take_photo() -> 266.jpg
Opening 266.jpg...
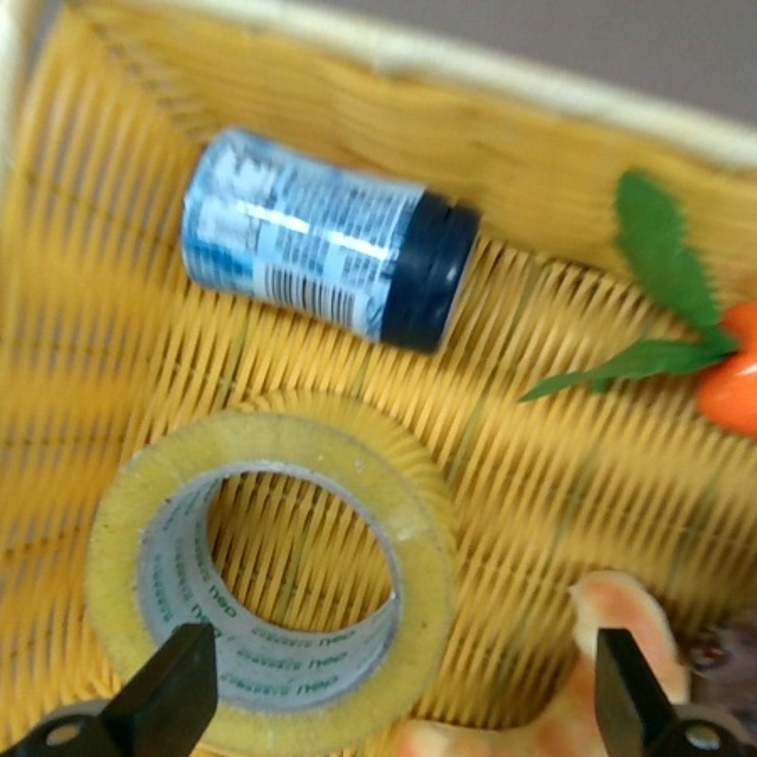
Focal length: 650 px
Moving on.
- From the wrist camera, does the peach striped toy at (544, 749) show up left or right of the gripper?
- Right.
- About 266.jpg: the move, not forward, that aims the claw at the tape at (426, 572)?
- Right by 0.3 cm and up by 0.7 cm.
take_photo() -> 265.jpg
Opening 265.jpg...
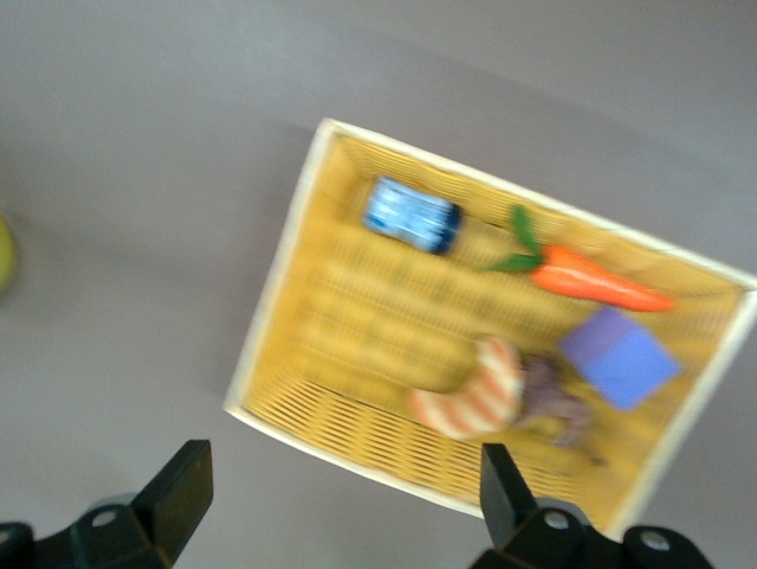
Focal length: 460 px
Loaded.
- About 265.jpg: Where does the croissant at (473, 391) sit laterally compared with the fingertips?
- Right by 10.2 cm.
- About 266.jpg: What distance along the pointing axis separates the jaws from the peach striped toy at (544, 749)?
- 5.3 cm.
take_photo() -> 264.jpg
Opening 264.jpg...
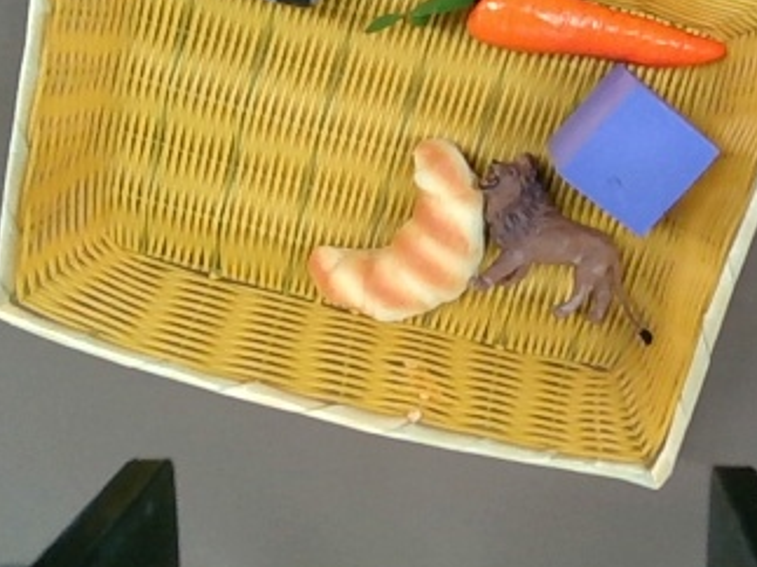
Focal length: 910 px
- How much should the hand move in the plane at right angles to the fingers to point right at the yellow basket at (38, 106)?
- Left by 23.1 cm and up by 5.0 cm.
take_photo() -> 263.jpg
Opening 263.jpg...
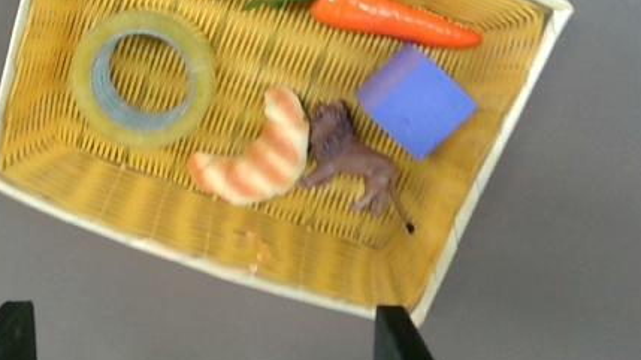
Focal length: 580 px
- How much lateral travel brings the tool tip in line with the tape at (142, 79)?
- Left by 7.9 cm.
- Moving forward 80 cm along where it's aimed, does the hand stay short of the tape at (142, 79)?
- No.
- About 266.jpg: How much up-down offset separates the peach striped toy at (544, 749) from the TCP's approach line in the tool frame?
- Down by 6.6 cm.
